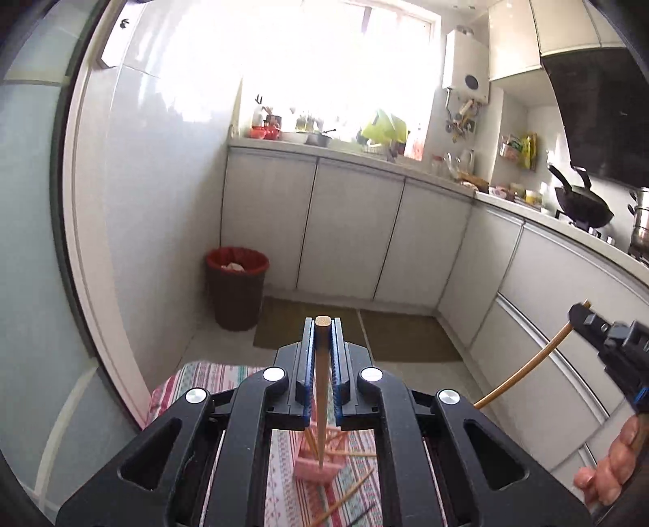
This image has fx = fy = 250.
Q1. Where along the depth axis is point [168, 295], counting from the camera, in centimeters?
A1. 66.7 centimeters.

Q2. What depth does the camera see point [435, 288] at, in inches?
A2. 50.6 inches.

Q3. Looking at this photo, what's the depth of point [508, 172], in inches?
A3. 48.1 inches.

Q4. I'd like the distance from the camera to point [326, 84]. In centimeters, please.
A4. 136.7 centimeters.

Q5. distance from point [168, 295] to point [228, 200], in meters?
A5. 0.546 meters.

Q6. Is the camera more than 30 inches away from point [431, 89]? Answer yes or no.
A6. Yes.

